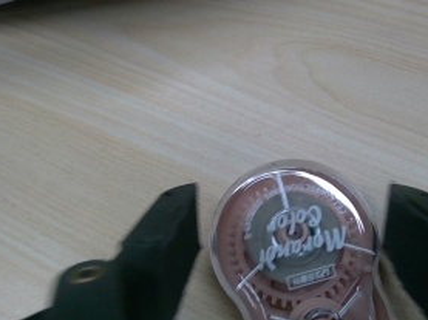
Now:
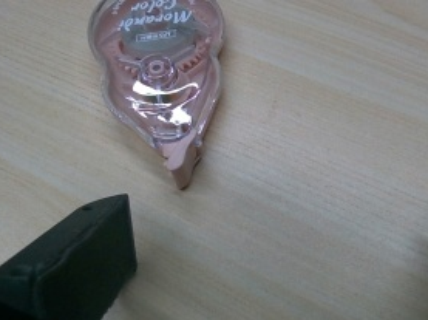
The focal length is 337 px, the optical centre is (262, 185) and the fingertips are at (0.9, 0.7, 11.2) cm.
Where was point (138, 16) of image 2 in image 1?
[279, 241]
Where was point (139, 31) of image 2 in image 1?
[286, 269]
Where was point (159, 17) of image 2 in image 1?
[308, 242]
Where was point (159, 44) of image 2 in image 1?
[314, 283]
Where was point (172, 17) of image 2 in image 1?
[323, 241]
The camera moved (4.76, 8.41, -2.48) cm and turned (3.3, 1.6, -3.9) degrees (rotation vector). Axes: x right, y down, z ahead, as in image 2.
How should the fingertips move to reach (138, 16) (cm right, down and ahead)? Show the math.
In image 1: (279, 241)
Lens distortion: small
Without the rotation = (279, 241) rotated by (-3.3, -1.6, 3.9) degrees = (265, 262)
Shift in y = 262 - 16 = 246 px
Pixels from centre = 262 - 185 = 77 px
Depth = (focal length * move down - pixels from centre * move ahead) / shift = (337 * 8.41 - 77 * (-2.48)) / 246 = (2834.17 - (-190.96)) / 246 = 3025.13 / 246 = 12.3 cm
Right of the camera = (x - centre x) * depth / focal length = (138 - 262) * 12.3 / 337 = -4.5 cm
Down from the camera = (y - centre y) * depth / focal length = (16 - 185) * 12.3 / 337 = -6.2 cm
From the fingertips = (right, down, depth) - fingertips = (-4.5, -6.2, 12.3) - (0.9, 0.7, 11.2) = (-5.4, -6.9, 1.1) cm
Between the fingers? no
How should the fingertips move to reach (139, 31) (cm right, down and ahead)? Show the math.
In image 1: (286, 269)
Lens distortion: small
Without the rotation = (286, 269) rotated by (-3.3, -1.6, 3.9) degrees = (270, 291)
Shift in y = 291 - 31 = 260 px
Pixels from centre = 291 - 185 = 106 px
Depth = (focal length * move down - pixels from centre * move ahead) / shift = (337 * 8.41 - 106 * (-2.48)) / 260 = (2834.17 - (-262.88)) / 260 = 3097.05 / 260 = 11.9 cm
Right of the camera = (x - centre x) * depth / focal length = (139 - 262) * 11.9 / 337 = -4.3 cm
Down from the camera = (y - centre y) * depth / focal length = (31 - 185) * 11.9 / 337 = -5.4 cm
From the fingertips = (right, down, depth) - fingertips = (-4.3, -5.4, 11.9) - (0.9, 0.7, 11.2) = (-5.2, -6.1, 0.7) cm
Between the fingers? no
